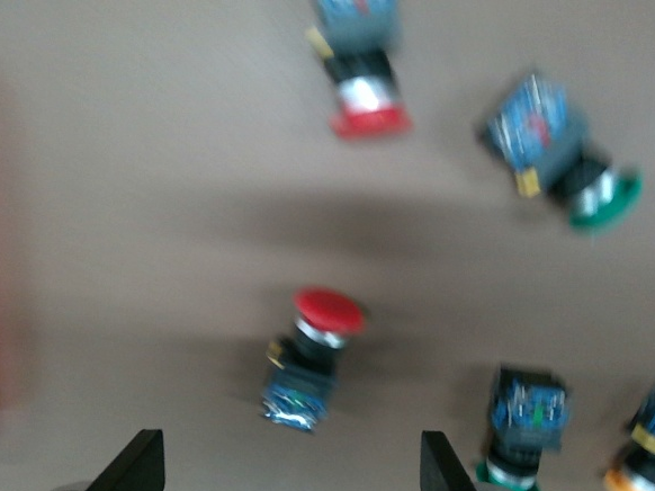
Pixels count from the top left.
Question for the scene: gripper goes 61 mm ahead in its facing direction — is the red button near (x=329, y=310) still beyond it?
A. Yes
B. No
A. Yes
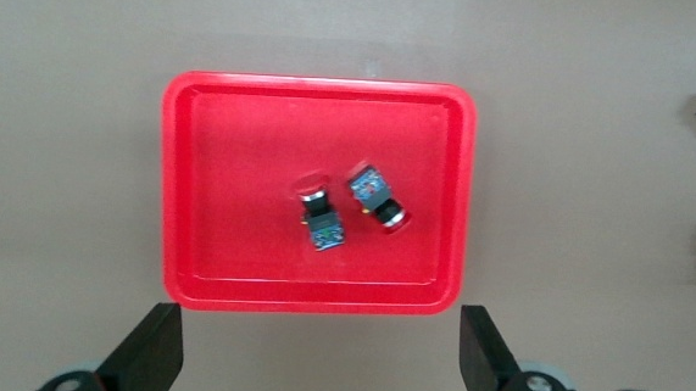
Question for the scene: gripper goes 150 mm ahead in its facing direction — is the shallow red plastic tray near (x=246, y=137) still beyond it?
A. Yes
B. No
A. Yes
